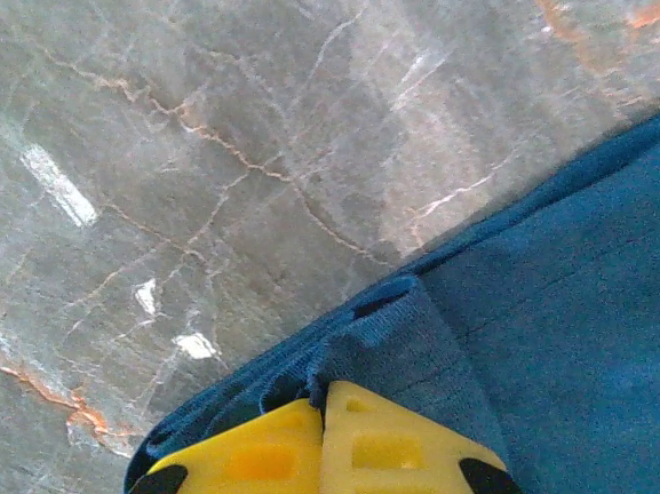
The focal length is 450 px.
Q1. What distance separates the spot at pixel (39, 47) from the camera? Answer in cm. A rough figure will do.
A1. 8

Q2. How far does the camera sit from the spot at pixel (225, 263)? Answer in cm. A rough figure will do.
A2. 9

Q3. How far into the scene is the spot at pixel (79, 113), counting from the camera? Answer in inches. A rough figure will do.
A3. 3

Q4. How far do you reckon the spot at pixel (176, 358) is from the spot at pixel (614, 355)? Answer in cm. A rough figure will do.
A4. 10

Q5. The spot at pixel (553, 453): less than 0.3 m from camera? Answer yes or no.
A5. Yes

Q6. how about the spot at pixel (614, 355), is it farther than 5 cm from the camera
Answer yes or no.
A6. Yes

